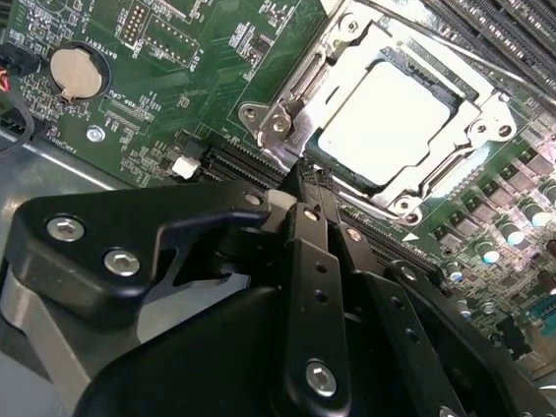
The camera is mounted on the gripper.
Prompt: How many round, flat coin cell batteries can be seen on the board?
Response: Just one.

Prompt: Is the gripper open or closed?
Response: The gripper looks closed, with its fingertips together.

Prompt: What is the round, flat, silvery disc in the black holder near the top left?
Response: It is a coin cell battery.

Prompt: Would you say the spot at pixel 539,266 or the spot at pixel 347,109 is farther from the camera?
Response: the spot at pixel 539,266

